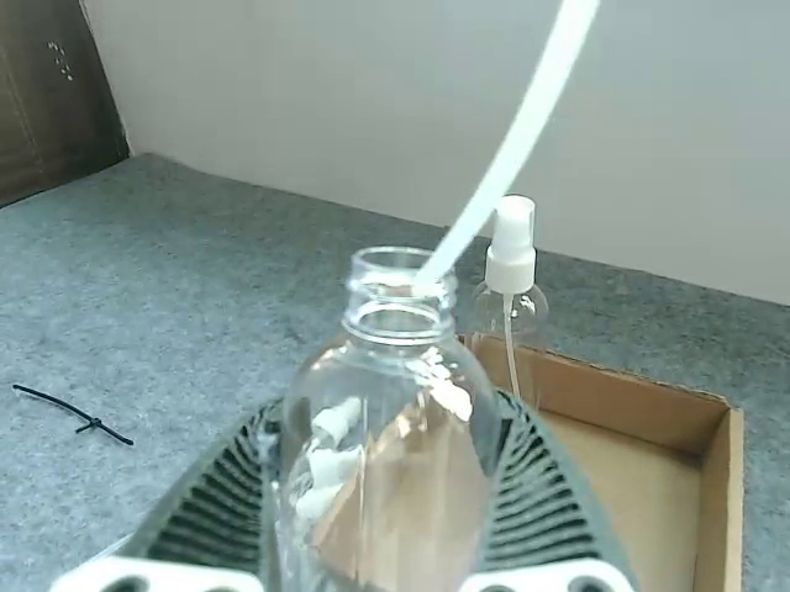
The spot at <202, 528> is 17.6 cm above the table.
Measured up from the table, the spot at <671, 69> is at 15.4 cm.
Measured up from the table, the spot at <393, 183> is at 3.3 cm.
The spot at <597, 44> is 16.6 cm above the table.
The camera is 25.1 cm above the table.
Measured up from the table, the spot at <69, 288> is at 0.0 cm.
